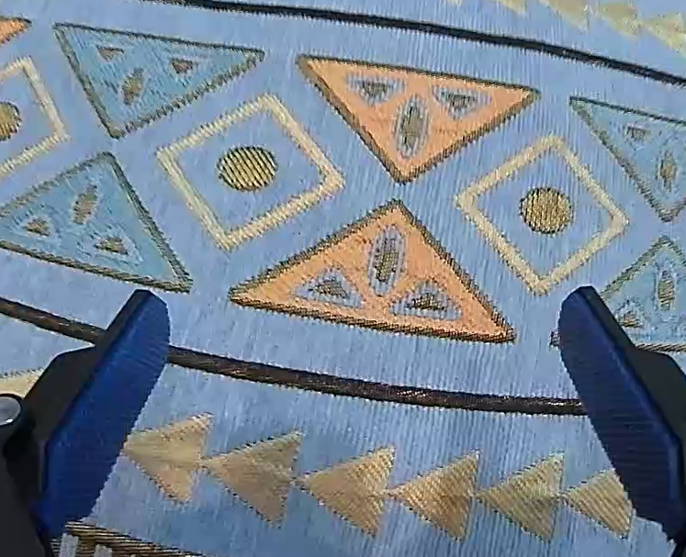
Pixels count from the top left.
Camera-to-spot at pixel (x=253, y=154) range? Tell me briefly.

Looks like 7.1 inches.

If I'm looking through this camera, how far away is the spot at pixel (x=507, y=101)? Tell me briefly.

Close to 7.4 inches.

Where along the depth axis is the spot at pixel (x=652, y=165), counting from the camera? Answer in a sentence.

Its depth is about 7.3 inches.

